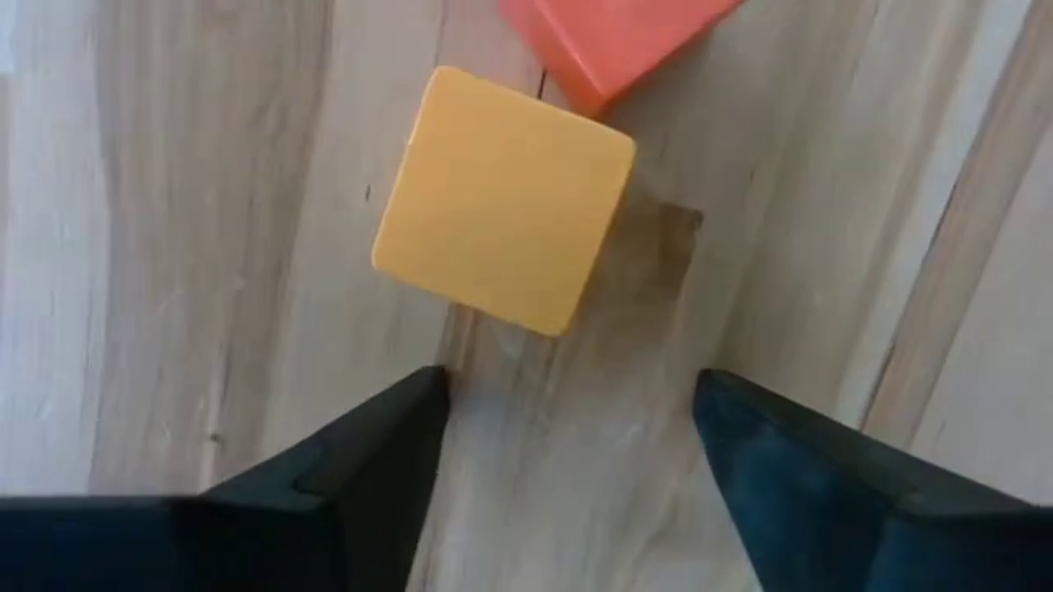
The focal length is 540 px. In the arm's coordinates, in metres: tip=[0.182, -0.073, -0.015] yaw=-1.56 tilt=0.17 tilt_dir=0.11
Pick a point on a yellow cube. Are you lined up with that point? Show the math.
Yellow cube: pixel (500, 196)
Where the gripper would land: (577, 385)
Offset right in the picture: about -0.014 m
Offset up in the picture: about 0.039 m
Picture right, in the arm's axes = (cos(yaw), sin(yaw)) = (cos(-1.56), sin(-1.56)) = (0.011, -1.000)
Picture up, in the arm's axes = (-sin(yaw), cos(yaw)) = (1.000, 0.011)
Move = offset right * picture right + offset up * picture up = -0.014 * (0.011, -1.000) + 0.039 * (1.000, 0.011) = (0.039, 0.014) m
Target = tip + move = (0.182, -0.073) + (0.039, 0.014) = (0.221, -0.059) m
Distance to move = sqrt(0.039^2 + 0.014^2) = 0.041 m
Lined up (within 0.02 m)? 0.041 >= 0.02, so no
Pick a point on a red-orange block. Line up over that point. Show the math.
Red-orange block: pixel (617, 40)
Where the gripper would land: (577, 385)
Offset right in the picture: about 0.003 m
Offset up in the picture: about 0.061 m
Picture right, in the arm's axes = (cos(yaw), sin(yaw)) = (cos(-1.56), sin(-1.56)) = (0.011, -1.000)
Picture up, in the arm's axes = (-sin(yaw), cos(yaw)) = (1.000, 0.011)
Move = offset right * picture right + offset up * picture up = 0.003 * (0.011, -1.000) + 0.061 * (1.000, 0.011) = (0.061, -0.002) m
Target = tip + move = (0.182, -0.073) + (0.061, -0.002) = (0.243, -0.075) m
Distance to move = sqrt(0.061^2 + (-0.002)^2) = 0.061 m
Lined up before moving (within 0.02 m)? 0.061 >= 0.02, so no
